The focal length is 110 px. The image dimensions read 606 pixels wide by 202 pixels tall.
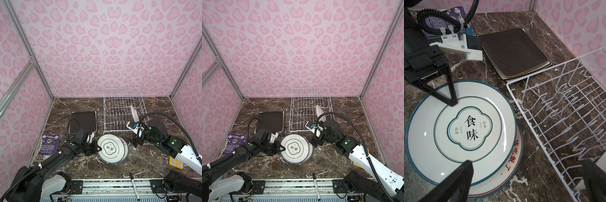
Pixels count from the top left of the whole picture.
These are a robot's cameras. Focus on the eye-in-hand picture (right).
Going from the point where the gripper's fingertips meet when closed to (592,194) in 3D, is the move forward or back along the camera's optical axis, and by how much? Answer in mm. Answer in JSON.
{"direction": "back", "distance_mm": 24}

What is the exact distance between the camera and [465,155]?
0.821 feet

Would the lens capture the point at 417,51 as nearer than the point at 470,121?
Yes

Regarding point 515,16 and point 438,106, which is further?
point 515,16

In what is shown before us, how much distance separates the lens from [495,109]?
275 millimetres

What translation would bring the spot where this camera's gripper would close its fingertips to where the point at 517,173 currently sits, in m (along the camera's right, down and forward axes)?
(0.016, 0.115, 0.184)

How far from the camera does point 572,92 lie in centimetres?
40.2

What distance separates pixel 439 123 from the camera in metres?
0.26

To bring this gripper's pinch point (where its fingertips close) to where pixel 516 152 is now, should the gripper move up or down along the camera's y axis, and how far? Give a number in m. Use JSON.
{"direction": "down", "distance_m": 0.069}

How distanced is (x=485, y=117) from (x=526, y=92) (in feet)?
0.57

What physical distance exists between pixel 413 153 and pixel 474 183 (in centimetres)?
11.7

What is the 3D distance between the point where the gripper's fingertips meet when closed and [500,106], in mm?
187

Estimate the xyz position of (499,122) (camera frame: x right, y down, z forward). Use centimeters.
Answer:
(-1.0, 4.7, 26.7)

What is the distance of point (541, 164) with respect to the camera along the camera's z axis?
0.28 metres

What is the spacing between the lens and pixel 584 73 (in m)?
0.46

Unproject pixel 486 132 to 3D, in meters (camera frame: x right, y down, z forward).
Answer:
(-0.038, 0.066, 0.266)

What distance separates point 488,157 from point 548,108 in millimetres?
231

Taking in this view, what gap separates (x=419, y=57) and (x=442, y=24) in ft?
1.18

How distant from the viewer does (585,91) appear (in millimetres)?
410

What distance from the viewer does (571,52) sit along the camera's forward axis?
1.735 ft

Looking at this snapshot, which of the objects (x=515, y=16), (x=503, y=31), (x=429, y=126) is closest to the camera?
(x=429, y=126)

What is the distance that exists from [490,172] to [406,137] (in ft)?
0.52

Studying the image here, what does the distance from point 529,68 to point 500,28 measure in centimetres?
28.6

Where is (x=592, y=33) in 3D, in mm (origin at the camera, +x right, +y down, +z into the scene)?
(389, -282, 438)

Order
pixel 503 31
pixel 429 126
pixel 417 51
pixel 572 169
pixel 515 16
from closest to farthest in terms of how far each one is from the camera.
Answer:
pixel 417 51 → pixel 429 126 → pixel 572 169 → pixel 503 31 → pixel 515 16

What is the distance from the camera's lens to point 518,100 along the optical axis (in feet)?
1.22
